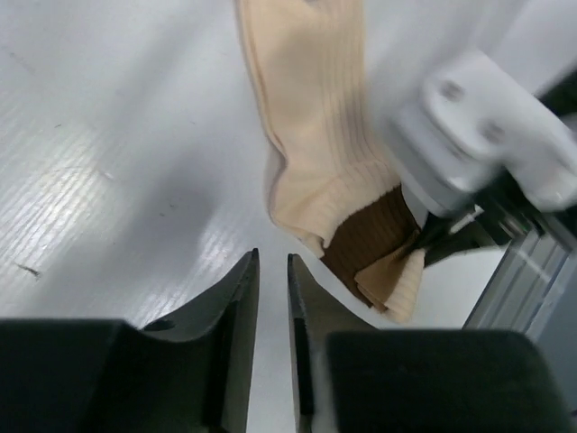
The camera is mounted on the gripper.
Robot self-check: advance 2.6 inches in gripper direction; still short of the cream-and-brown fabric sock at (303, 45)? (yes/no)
Yes.

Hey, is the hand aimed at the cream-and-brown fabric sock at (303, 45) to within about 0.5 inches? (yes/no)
No.

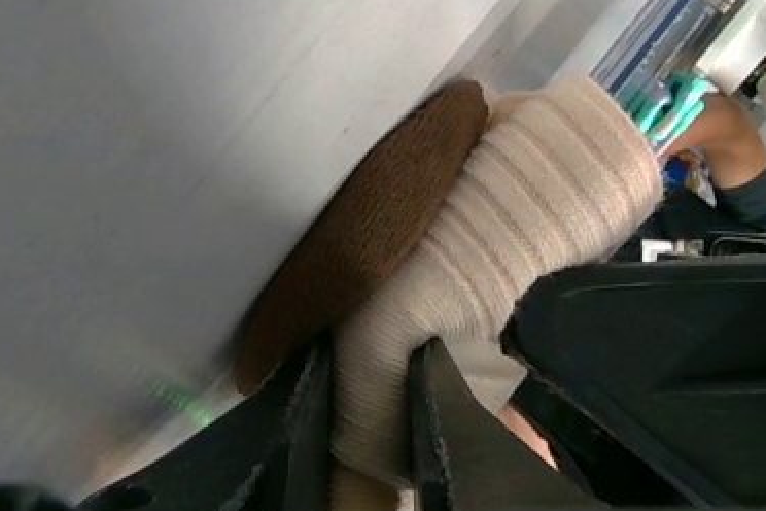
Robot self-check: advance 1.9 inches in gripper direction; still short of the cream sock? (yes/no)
No.

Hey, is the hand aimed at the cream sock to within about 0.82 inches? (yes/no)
No.

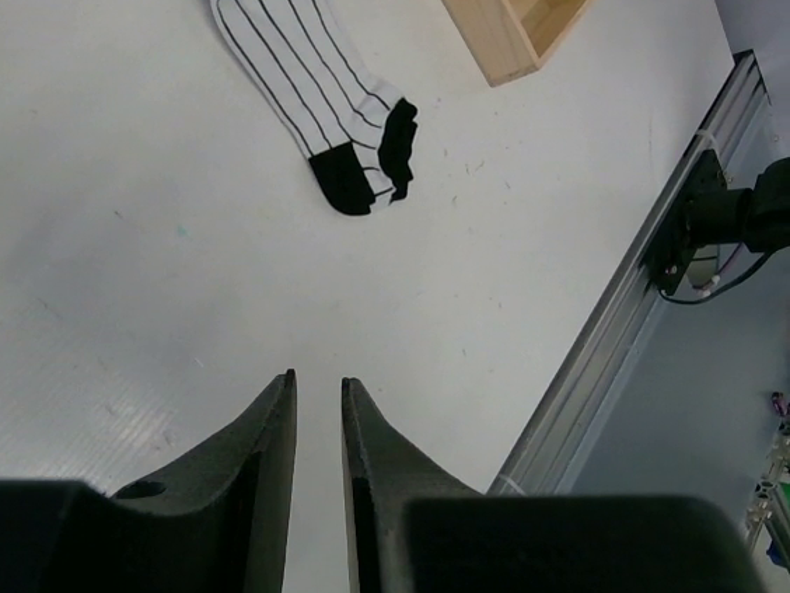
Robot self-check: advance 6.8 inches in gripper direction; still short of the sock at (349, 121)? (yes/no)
Yes.

